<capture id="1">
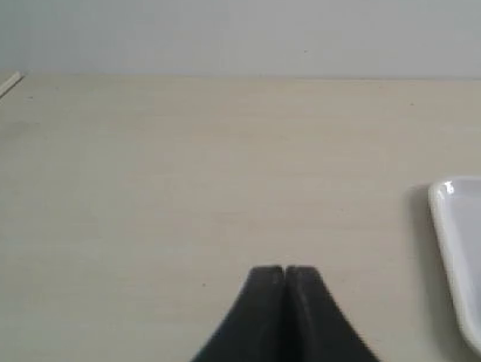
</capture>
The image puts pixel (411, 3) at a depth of 62.3cm.
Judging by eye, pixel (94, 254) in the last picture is 44.2cm from the camera.
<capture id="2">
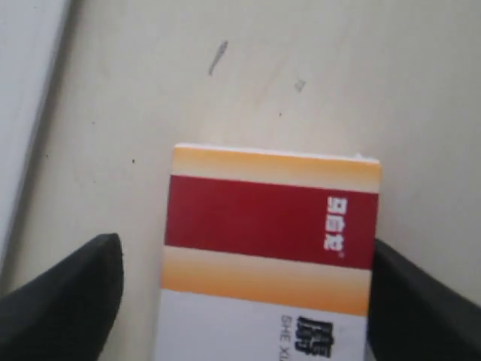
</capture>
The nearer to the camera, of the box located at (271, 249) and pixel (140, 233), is the box located at (271, 249).
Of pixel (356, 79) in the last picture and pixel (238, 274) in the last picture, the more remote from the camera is pixel (356, 79) in the last picture.
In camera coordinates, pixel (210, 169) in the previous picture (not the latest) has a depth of 53.0cm.
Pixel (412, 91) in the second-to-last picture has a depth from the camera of 64.3cm.
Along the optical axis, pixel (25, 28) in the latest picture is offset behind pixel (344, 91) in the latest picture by 2.1cm.
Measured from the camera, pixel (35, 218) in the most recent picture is 14.5cm away.
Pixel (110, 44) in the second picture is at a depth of 14.1cm.
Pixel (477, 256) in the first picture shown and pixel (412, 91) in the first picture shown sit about 28.5cm from each other.
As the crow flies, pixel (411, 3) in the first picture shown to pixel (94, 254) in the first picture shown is 43.0cm.
